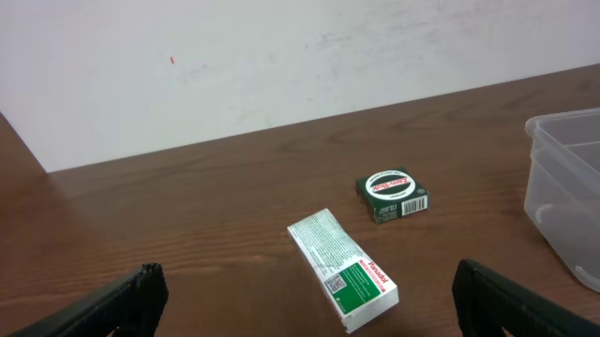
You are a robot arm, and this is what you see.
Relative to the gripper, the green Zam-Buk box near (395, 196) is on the right.
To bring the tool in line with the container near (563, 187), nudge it right.
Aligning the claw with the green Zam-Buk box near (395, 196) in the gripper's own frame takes 10.3 cm right and 10.2 cm down.
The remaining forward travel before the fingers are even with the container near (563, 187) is 13.9 cm.
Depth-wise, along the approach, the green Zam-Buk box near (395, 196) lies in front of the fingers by 21.7 cm.
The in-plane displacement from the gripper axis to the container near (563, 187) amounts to 20.9 cm right and 4.7 cm down.
